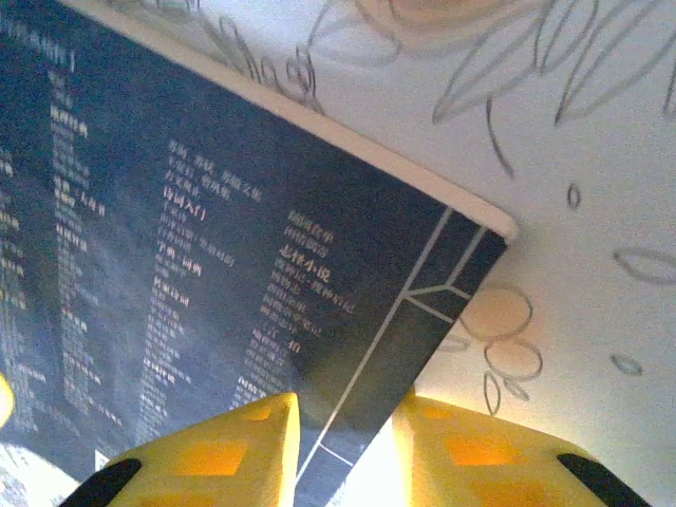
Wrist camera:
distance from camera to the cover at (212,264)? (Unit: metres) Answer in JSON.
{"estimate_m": 0.087}

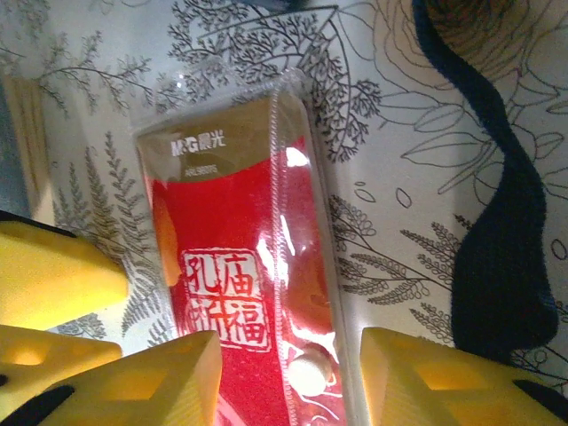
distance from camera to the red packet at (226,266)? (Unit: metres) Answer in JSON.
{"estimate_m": 0.116}

